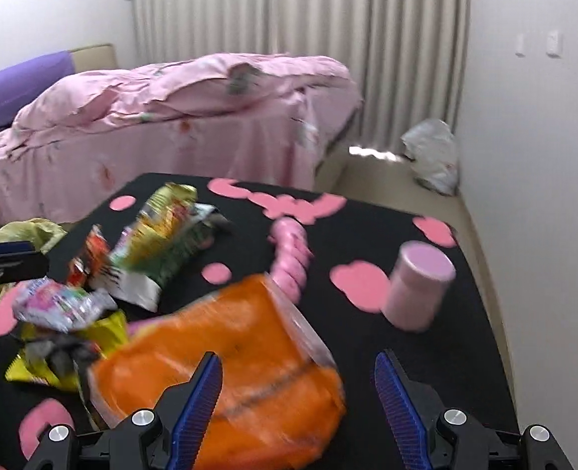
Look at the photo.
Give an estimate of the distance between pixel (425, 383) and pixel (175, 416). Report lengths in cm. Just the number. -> 21.2
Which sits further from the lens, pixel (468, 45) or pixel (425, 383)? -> pixel (468, 45)
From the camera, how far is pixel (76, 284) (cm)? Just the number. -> 23.2
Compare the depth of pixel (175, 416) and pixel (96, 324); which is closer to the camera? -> pixel (175, 416)
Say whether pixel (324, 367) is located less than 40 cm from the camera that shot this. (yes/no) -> Yes
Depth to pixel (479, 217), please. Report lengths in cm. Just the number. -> 124.8
